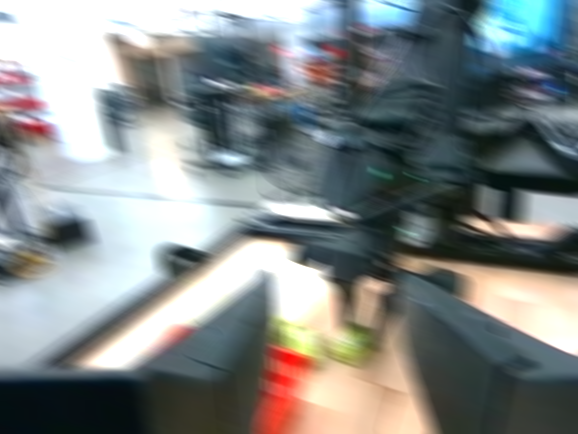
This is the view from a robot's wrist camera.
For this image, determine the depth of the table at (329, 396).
about 377 mm
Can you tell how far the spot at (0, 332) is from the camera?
about 2028 mm
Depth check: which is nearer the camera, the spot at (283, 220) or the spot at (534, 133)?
the spot at (283, 220)
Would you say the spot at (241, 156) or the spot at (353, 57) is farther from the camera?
the spot at (241, 156)
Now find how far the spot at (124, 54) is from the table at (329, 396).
about 6382 mm
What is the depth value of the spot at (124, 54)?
about 5718 mm
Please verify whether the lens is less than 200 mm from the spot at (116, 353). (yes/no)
no
